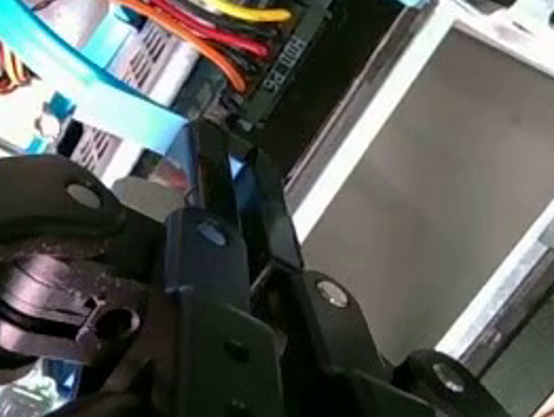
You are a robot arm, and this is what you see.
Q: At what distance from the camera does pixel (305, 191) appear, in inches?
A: 7.1 inches
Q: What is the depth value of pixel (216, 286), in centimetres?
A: 10.8 centimetres
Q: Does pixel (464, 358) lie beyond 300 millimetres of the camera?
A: No
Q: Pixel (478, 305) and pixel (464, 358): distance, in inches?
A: 0.5 inches
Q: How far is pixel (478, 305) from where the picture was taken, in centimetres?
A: 18.4 centimetres
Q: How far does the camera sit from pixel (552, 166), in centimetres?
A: 20.9 centimetres
